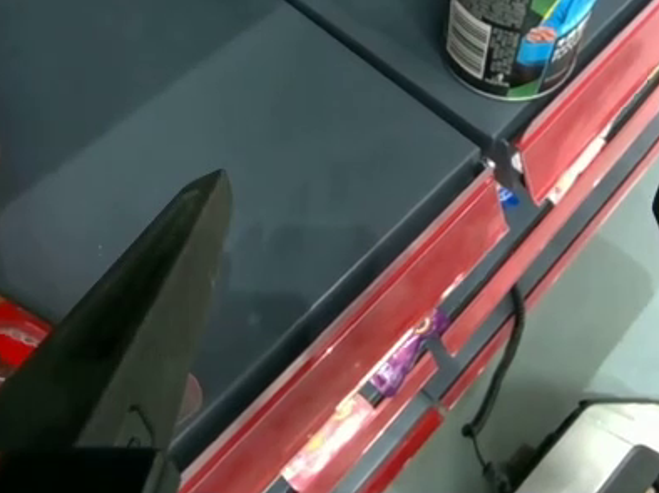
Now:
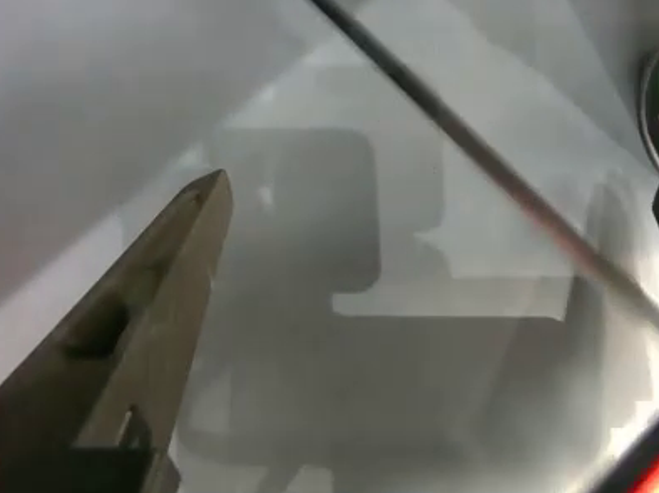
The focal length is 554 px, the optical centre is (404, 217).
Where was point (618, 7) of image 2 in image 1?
[430, 0]
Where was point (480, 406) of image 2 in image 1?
[357, 185]
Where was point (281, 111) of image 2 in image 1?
[245, 58]
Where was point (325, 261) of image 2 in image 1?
[271, 126]
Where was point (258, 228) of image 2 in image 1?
[233, 113]
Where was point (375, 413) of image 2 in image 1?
[300, 193]
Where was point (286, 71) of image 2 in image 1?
[247, 39]
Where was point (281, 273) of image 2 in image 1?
[247, 133]
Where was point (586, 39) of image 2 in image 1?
[413, 15]
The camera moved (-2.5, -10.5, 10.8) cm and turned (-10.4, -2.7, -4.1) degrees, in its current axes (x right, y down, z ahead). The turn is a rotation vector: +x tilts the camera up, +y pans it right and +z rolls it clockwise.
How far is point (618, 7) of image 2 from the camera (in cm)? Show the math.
In image 1: (430, 0)
Lens distortion: small
Without the rotation = (430, 0) rotated by (10.4, 2.7, 4.1) degrees = (481, -124)
Disparity in x = 481 − 618 = -137 px
Pixels from centre = 481 − 404 = 77 px
Depth = (focal length × move right − pixels from centre × move ahead) ÷ disparity = (554 × (-2.5) − 77 × 10.8) ÷ (-137) = (-1385 − 831.6) ÷ (-137) = -2216.6 ÷ (-137) = 16.2 cm
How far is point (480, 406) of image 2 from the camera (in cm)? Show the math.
In image 1: (357, 185)
Lens distortion: small
Without the rotation = (357, 185) rotated by (10.4, 2.7, 4.1) degrees = (388, 80)
Disparity in y = 80 − 406 = -326 px
Pixels from centre = 80 − 217 = -137 px
Depth = (focal length × move down − pixels from centre × move ahead) ÷ disparity = (554 × (-10.5) − (-137) × 10.8) ÷ (-326) = (-5817 − (-1479.6)) ÷ (-326) = -4337.4 ÷ (-326) = 13.3 cm
